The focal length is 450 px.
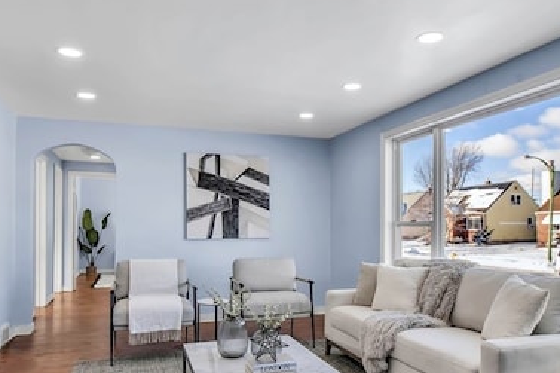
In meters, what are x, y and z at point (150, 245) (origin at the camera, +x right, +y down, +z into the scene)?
(-1.55, 0.73, 5.32)

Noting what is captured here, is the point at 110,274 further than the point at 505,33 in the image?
Yes

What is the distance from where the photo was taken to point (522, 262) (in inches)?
132

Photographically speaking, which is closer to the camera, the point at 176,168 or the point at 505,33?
the point at 505,33

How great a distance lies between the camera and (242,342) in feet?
8.75

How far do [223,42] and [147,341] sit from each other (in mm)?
2502

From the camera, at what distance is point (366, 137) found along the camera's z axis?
5355mm

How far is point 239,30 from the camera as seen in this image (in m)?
2.91

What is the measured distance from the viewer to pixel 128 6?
261 cm

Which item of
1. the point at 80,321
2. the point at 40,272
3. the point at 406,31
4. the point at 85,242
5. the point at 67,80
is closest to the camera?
the point at 406,31

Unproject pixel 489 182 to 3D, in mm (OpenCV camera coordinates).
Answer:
(1731, -23, 3719)

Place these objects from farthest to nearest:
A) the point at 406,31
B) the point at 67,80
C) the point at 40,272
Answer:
the point at 40,272, the point at 67,80, the point at 406,31

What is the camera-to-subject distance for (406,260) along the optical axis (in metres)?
4.14

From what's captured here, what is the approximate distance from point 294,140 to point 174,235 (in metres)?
2.03

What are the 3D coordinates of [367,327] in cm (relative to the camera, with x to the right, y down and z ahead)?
(65, 105, 322)

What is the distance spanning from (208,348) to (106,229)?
885 centimetres

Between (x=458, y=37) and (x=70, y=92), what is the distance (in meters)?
3.25

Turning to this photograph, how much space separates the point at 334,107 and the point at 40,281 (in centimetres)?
492

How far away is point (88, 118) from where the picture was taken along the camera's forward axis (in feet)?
16.7

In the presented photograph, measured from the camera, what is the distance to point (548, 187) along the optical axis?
314 cm

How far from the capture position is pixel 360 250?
17.4 feet

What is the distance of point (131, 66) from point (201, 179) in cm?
220

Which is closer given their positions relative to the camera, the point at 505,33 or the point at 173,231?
the point at 505,33
